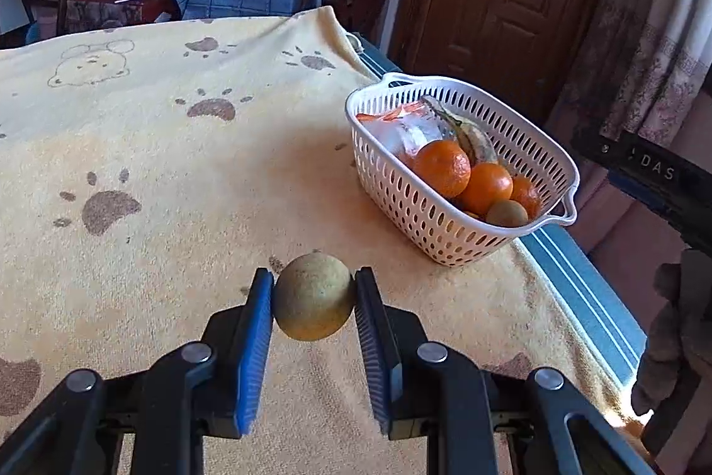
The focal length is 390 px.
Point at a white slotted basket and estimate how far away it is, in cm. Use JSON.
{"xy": [417, 205], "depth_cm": 23.1}
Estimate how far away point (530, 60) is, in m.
1.38
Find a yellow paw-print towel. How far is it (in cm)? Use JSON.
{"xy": [97, 155], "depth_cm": 28.1}
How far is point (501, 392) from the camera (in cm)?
6.7
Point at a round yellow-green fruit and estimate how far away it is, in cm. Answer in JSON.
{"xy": [313, 297], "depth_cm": 11.1}
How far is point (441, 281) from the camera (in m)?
0.25
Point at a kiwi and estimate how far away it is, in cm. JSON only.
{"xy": [506, 213], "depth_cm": 23.5}
